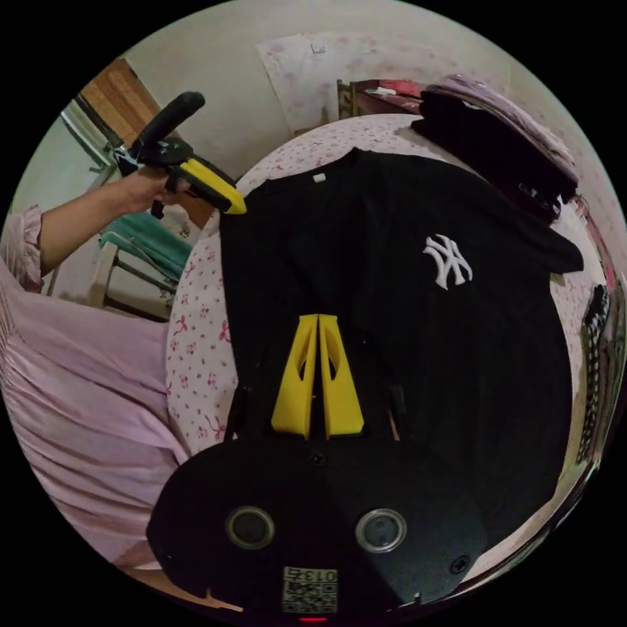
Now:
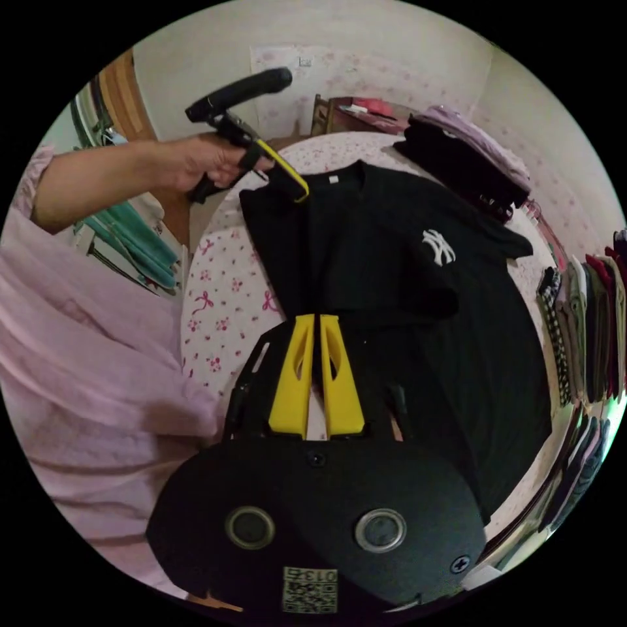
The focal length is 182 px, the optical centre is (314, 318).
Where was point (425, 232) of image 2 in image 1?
[429, 239]
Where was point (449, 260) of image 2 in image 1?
[459, 281]
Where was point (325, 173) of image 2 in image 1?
[315, 169]
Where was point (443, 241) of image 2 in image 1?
[455, 251]
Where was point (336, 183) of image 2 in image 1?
[323, 182]
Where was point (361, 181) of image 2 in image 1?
[353, 176]
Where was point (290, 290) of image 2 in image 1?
[242, 322]
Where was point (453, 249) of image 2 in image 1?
[470, 264]
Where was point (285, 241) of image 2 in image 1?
[248, 264]
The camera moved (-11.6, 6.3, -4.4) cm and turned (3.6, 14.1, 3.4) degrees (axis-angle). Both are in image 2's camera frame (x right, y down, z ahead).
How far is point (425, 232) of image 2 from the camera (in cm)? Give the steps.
Match in image 1: (429, 239)
Lens distortion: too large to triangulate
Depth ≈ 29.4 cm
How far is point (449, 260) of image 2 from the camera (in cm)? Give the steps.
Match in image 1: (459, 281)
Lens distortion: too large to triangulate
Depth ≈ 27.7 cm
